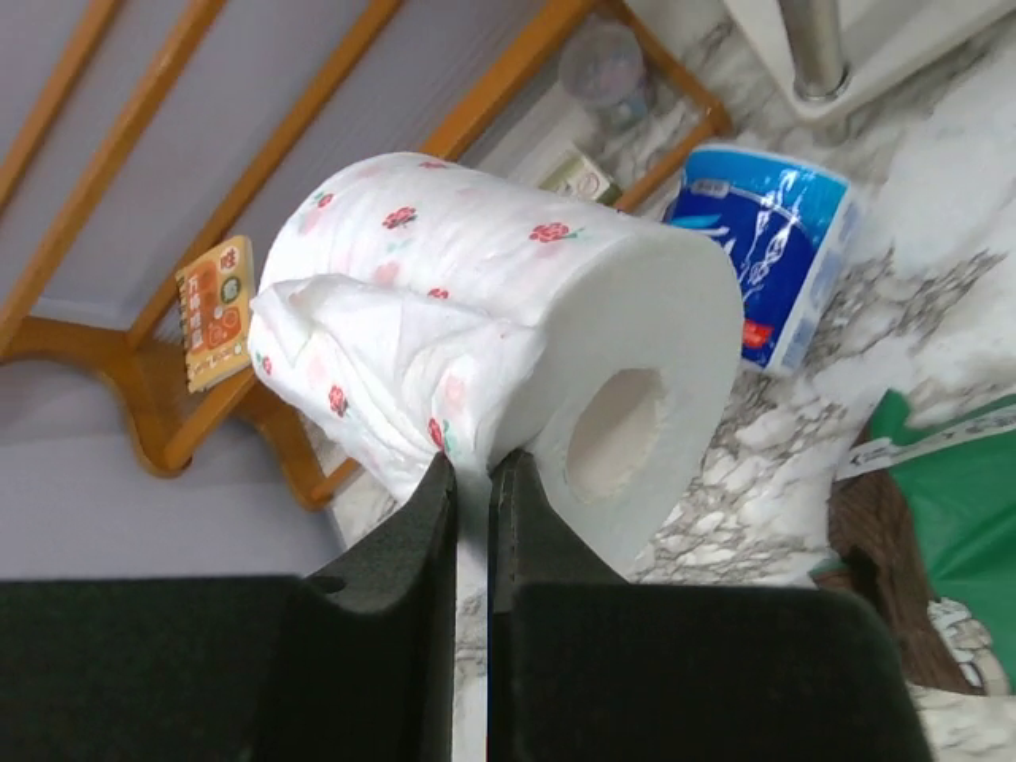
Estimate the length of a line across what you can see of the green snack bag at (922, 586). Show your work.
True size ~ 13.2 cm
Endpoints: (922, 429), (922, 685)
Size in pixels = 685 - 429 = 256 px
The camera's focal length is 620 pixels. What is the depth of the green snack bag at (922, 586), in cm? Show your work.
Distance = focal length * true size / size in pixels = 620 * 13.2 / 256 = 32.0 cm
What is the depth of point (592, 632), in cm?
3.2
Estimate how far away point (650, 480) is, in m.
0.185
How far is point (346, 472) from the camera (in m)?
0.582
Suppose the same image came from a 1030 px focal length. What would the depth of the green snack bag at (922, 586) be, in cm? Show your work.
Distance = focal length * true size / size in pixels = 1030 * 13.2 / 256 = 53.1 cm
